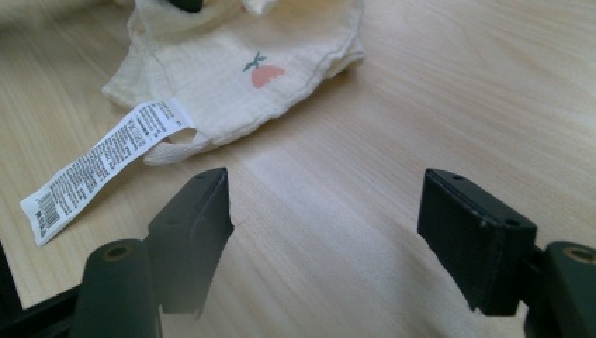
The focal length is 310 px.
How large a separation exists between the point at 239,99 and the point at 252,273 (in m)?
0.09

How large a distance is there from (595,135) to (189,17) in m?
0.22

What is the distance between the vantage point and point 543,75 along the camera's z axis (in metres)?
0.15

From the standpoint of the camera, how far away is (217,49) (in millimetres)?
184

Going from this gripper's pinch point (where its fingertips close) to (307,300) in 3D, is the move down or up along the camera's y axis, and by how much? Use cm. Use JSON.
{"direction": "down", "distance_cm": 4.3}

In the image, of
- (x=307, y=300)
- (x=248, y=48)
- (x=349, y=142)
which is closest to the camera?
(x=307, y=300)

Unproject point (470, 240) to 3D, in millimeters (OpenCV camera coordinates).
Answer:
(41, 17, 72)

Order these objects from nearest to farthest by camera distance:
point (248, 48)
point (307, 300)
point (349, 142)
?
1. point (307, 300)
2. point (349, 142)
3. point (248, 48)

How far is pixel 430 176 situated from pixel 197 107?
12.2cm

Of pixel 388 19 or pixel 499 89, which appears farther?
pixel 388 19

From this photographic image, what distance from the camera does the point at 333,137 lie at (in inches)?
5.87

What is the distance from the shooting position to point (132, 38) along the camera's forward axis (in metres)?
0.20

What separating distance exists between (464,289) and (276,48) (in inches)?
5.86

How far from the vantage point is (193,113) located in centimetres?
16.0

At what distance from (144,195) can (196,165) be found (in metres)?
0.03

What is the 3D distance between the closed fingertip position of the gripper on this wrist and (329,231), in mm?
24

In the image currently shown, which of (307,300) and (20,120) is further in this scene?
(20,120)

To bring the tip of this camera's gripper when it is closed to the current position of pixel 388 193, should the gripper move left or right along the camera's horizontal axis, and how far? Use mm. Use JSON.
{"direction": "right", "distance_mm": 30}

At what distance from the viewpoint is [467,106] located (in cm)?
14.8

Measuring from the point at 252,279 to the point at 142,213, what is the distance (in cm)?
6.3

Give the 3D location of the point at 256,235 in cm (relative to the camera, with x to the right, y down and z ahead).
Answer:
(-1.7, 2.8, 12.9)

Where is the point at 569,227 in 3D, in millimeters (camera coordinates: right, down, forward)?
(103, 22, 115)

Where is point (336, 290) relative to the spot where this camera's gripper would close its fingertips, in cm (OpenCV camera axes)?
(0.6, 3.9, 0.2)

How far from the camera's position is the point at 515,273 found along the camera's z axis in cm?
6.5

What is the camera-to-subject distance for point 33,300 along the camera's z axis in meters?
0.13

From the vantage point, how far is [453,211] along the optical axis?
0.08 meters

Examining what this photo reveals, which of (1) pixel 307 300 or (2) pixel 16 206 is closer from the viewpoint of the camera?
(1) pixel 307 300
